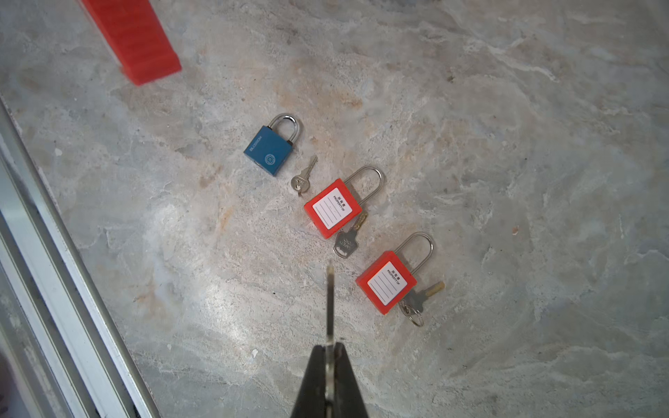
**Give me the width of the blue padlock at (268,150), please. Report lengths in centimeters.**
Around 3.8 cm

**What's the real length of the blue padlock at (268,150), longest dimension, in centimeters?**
Around 6.4 cm

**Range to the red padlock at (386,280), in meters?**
Around 0.229 m

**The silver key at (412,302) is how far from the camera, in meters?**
Around 0.244 m

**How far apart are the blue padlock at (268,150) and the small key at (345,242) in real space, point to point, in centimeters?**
Around 11.9 cm

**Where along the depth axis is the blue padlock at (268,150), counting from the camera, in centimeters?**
Around 23.9 cm

